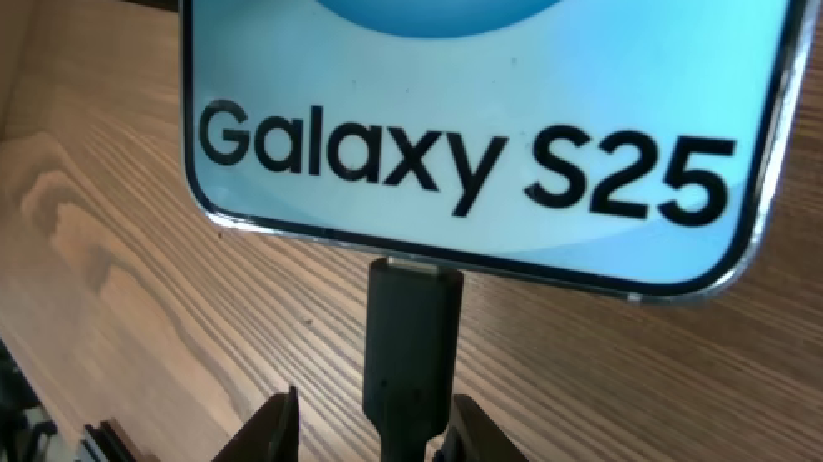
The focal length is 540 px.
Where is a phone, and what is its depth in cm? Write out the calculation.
Location: (489, 97)
Endpoints: (183, 112), (792, 112)
Apparent size = 792 - 183 = 609 px
True size ≈ 7.0 cm
Depth = focal length × true size / apparent size = 540 × 7.0 / 609 = 6.2 cm
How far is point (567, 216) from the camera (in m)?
0.06
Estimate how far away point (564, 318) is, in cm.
23.1
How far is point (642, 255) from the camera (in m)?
0.06
